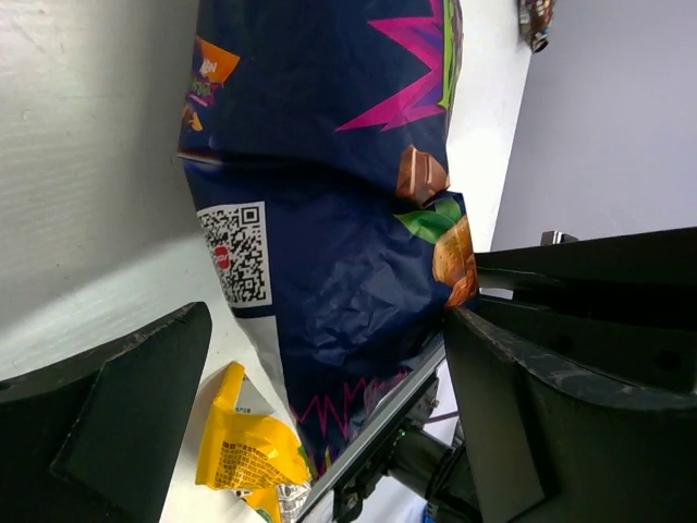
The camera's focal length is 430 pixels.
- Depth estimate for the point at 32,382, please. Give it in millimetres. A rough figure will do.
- ~78 millimeters
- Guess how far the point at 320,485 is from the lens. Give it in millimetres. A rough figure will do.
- ~379 millimeters
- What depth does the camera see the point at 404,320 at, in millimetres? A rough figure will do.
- ~135 millimeters
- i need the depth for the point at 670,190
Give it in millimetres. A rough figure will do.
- ~468 millimeters
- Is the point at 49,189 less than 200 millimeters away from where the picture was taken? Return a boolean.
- True
